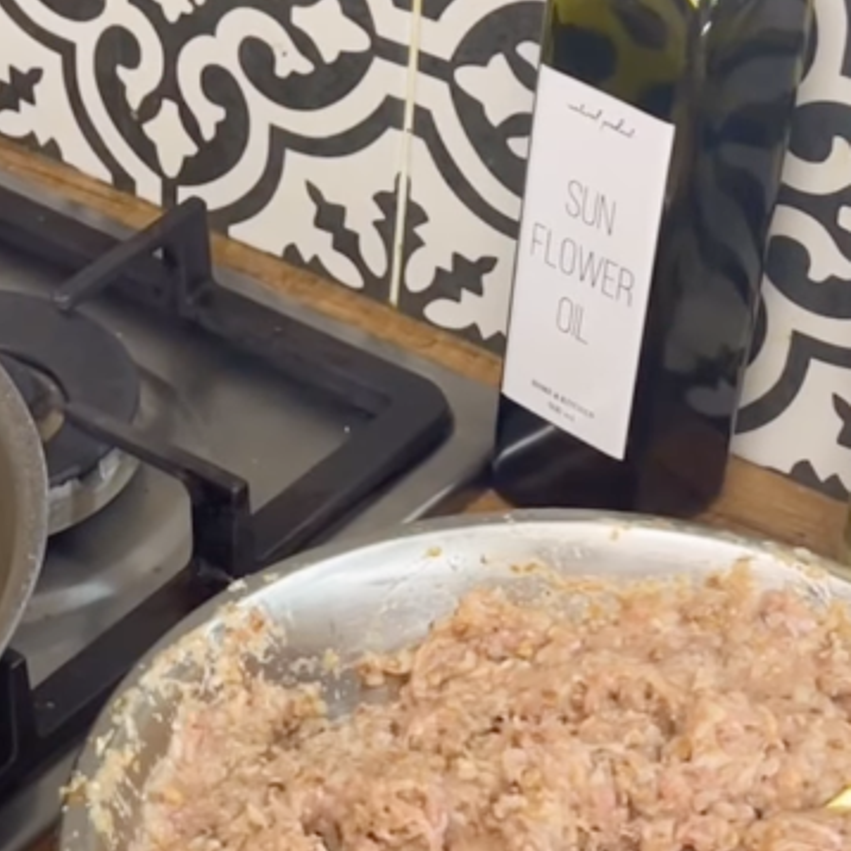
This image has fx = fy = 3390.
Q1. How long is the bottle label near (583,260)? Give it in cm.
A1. Around 9.7 centimetres

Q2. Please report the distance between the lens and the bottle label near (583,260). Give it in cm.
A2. Around 94.6 centimetres

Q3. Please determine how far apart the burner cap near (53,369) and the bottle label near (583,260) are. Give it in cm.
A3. Around 17.6 centimetres

